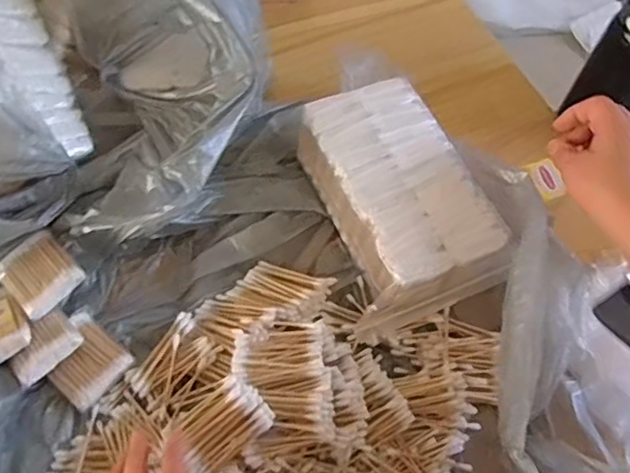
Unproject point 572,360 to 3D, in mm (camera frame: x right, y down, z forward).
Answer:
(225, 108, 516)

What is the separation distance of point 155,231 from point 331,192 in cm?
16.9

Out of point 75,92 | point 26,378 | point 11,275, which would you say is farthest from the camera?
point 75,92

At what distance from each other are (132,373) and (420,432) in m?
0.251

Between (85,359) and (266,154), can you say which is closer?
(85,359)

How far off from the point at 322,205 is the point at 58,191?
0.834 ft

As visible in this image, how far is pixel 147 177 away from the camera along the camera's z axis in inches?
21.20

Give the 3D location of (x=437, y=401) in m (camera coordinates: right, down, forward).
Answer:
(0.105, 0.142, 0.508)

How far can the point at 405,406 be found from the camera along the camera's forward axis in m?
0.484

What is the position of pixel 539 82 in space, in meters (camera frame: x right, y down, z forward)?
(0.315, -0.215, 0.829)

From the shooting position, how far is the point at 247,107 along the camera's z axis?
1.795 ft

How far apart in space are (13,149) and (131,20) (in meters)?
0.196

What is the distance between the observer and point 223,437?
0.460 meters

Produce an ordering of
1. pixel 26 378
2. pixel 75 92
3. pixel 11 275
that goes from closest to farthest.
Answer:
pixel 26 378, pixel 11 275, pixel 75 92

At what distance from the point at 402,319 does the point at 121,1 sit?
16.70 inches

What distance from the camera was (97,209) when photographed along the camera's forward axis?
21.20 inches

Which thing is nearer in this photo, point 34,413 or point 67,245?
point 34,413

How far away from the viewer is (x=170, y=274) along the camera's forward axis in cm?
57.1

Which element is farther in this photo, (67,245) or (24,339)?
(67,245)

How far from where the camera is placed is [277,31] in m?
0.761

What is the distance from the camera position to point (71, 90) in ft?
1.912

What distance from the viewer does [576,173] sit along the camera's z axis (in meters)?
0.489

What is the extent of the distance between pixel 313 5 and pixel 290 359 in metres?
0.519
